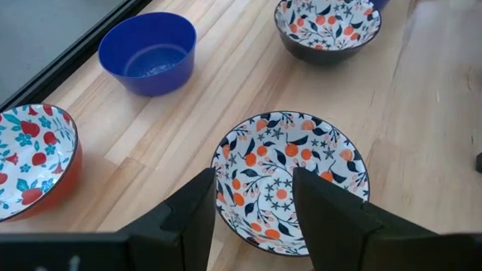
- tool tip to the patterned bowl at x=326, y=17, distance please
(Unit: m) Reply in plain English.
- Straight-line range from the fingertips to the patterned bowl at x=326, y=17: 0.321 metres.
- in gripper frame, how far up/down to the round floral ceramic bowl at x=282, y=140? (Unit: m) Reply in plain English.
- The up/down offset of the round floral ceramic bowl at x=282, y=140 from the tool axis, in the tool frame, is 0.036 metres down.
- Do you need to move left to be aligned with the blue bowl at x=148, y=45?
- yes
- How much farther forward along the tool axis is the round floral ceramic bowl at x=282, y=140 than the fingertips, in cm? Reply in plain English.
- Ignoring sideways offset, the round floral ceramic bowl at x=282, y=140 is ahead of the fingertips along the approach axis by 14.1 centimetres.
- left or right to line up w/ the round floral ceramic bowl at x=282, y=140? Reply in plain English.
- In this image, the round floral ceramic bowl at x=282, y=140 sits on the gripper's right.
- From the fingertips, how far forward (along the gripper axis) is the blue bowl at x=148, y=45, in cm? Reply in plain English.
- The along-axis distance from the fingertips to the blue bowl at x=148, y=45 works out to 29.6 centimetres.
